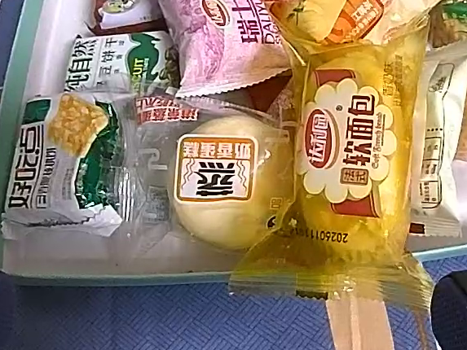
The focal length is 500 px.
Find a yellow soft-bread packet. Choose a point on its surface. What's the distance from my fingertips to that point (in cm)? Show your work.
Where the fingertips would meet: at (221, 258), depth ≈ 12.9 cm
Yellow soft-bread packet: at (339, 239), depth ≈ 16.1 cm
Forward = object depth − fingertip depth = 16.1 − 12.9 = 3.2 cm
Right of the fingertips ≈ 4.0 cm
Down from the fingertips ≈ 0.3 cm
Straight-line distance = √(forward² + right² + down²) = √(3.2² + 4.0² + 0.3²) = 5.1 cm
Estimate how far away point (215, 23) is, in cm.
21.6
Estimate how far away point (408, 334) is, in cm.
18.7
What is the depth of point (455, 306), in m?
0.089
